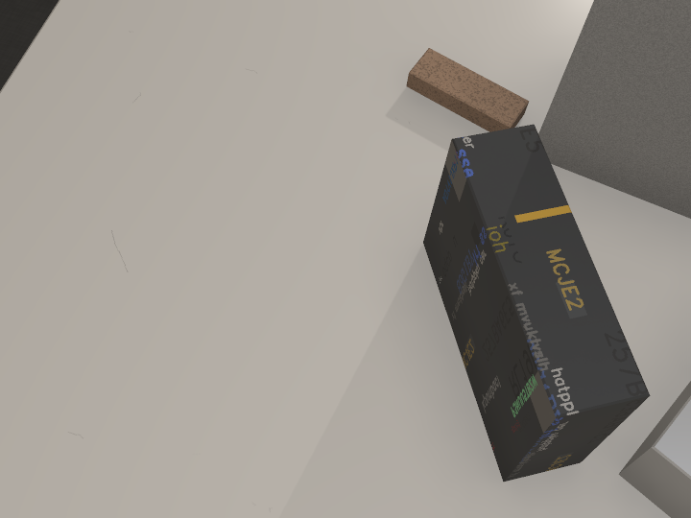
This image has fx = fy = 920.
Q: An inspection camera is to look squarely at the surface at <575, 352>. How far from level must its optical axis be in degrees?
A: 90
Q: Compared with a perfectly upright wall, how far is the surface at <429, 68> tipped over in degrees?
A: 90
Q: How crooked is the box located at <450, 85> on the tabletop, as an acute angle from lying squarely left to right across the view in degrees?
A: 33
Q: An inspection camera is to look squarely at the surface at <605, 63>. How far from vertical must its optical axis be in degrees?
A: 90
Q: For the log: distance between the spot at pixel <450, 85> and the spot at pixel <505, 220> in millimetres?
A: 147
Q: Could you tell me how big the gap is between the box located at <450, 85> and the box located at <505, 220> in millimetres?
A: 55
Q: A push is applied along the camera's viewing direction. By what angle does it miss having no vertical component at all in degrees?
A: 62
